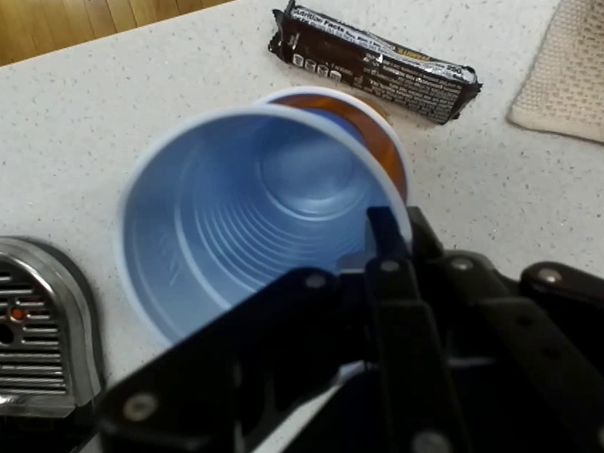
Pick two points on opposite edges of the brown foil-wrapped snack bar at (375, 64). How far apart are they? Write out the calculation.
True size ≈ 12.0 cm
Edges: (278, 27), (469, 101)
Size in pixels = √((469 - 278)² + (101 - 27)²) = 205 px
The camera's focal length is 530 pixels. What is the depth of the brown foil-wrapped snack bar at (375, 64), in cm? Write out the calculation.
Depth = focal length × true size / size in pixels = 530 × 12.0 / 205 = 31.0 cm
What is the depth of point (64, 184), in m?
0.413
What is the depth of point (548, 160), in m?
0.324
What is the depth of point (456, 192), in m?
0.343
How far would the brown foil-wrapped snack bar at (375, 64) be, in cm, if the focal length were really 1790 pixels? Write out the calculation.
Depth = focal length × true size / size in pixels = 1790 × 12.0 / 205 = 104.8 cm
